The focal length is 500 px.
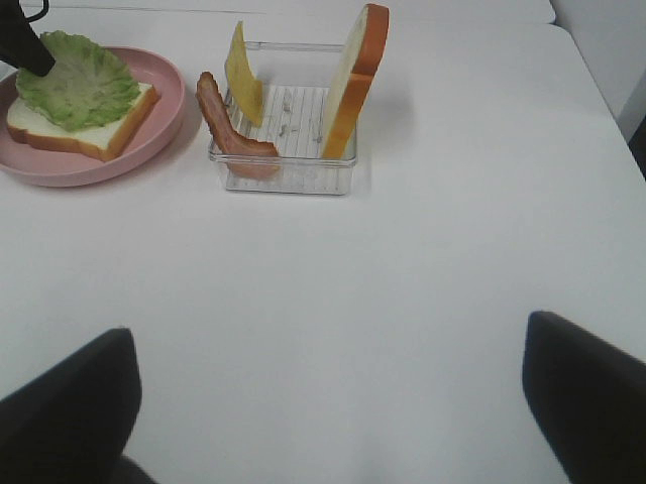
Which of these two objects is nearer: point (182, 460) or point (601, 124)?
point (182, 460)

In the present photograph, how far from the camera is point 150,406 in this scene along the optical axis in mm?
350

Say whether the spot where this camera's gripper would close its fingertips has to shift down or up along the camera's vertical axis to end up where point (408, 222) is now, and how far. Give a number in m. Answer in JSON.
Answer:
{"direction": "up", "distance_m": 0.033}

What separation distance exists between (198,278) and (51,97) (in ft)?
0.837

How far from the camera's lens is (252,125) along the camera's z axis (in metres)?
0.539

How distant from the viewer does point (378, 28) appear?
1.371ft

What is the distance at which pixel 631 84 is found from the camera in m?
0.528

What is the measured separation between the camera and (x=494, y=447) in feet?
1.095

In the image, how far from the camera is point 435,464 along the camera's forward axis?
327 millimetres

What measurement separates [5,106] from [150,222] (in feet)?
0.737

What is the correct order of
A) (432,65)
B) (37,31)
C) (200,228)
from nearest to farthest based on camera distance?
(200,228) → (432,65) → (37,31)

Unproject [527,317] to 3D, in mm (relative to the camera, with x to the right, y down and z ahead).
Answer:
(160, 73, 396)

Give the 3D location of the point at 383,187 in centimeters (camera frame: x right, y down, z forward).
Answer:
(5.8, -3.6, 48.7)

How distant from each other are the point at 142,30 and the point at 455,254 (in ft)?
1.653

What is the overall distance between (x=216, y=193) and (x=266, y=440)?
0.234m

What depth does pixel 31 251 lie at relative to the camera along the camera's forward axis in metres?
0.434

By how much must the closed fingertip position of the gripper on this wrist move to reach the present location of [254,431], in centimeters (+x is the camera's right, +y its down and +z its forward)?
(-4.6, 10.8, 21.9)

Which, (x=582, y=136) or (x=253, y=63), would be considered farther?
(x=253, y=63)

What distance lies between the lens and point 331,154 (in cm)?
48.6

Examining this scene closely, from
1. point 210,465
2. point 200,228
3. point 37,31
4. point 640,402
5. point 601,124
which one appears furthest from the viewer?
point 37,31

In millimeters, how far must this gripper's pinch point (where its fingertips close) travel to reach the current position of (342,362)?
261

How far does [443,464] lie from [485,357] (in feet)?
0.278

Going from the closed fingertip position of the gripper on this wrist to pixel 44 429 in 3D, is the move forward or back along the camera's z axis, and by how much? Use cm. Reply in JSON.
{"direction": "back", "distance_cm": 4.0}

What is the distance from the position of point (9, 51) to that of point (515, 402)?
510 millimetres

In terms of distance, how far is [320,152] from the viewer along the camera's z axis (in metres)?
0.511

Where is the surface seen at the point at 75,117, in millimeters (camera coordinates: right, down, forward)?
(-246, -106, 505)
